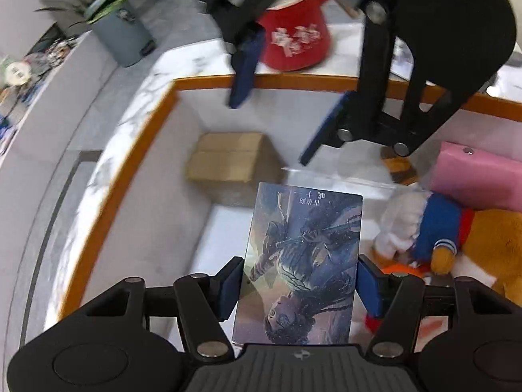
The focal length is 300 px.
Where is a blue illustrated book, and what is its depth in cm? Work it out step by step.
Location: (301, 264)
Edges: (245, 262), (355, 274)
Apparent span = √((355 - 245)² + (274 - 262)²) = 111 px
Real span ≈ 4.9 cm
Depth = focal length × real span / apparent span = 300 × 4.9 / 111 = 13.2 cm
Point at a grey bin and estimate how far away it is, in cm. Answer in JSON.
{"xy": [121, 32], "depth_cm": 114.1}
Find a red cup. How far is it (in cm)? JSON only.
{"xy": [297, 36], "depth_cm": 29.7}
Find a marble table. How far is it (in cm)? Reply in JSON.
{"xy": [157, 76], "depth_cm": 45.6}
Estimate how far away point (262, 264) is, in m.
0.129
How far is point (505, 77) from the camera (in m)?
0.283
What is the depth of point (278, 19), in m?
0.277
